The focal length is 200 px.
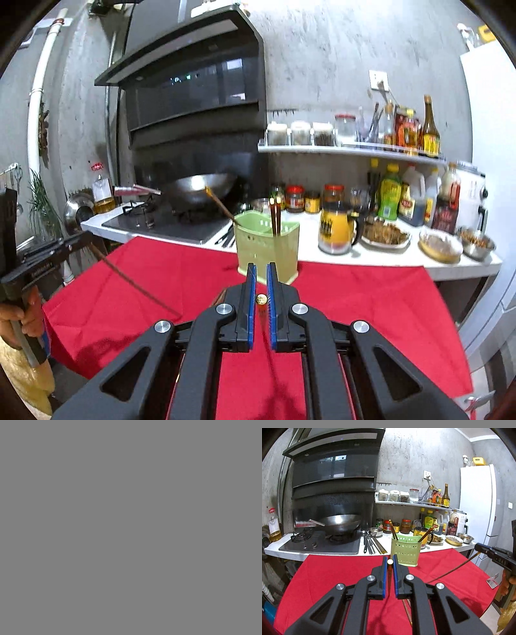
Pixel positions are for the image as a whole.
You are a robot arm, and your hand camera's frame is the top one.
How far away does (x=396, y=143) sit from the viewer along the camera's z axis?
60.4cm

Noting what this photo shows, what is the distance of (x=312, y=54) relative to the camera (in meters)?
0.623

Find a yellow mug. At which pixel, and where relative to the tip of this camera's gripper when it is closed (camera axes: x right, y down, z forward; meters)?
(335, 229), offset (0.196, -0.013, 0.366)

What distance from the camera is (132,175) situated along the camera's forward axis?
116.1 centimetres

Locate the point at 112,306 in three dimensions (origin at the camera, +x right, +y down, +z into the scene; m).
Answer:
(-0.344, 0.199, 0.338)

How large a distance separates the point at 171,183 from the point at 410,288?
101.1cm

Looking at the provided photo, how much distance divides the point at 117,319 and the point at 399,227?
957 millimetres

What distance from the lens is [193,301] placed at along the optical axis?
1.254ft

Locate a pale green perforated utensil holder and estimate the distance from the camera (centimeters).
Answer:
[267, 248], 39.6 centimeters

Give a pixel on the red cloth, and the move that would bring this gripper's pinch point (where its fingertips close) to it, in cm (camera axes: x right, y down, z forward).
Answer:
[370, 300], offset (23.0, 13.0, 21.6)

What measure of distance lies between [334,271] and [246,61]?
2.886ft

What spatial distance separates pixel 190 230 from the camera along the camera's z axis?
2.331 feet

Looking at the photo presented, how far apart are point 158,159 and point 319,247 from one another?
101.4cm

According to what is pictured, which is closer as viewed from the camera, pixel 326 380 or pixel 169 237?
pixel 326 380

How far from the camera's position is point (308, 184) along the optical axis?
0.866 meters

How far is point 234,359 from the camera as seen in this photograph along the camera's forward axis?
10.11 inches

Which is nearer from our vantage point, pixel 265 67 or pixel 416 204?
pixel 416 204

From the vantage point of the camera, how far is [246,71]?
2.243 feet

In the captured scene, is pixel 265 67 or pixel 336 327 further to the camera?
pixel 265 67

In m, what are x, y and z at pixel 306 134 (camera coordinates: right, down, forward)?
(0.181, -0.333, 0.701)
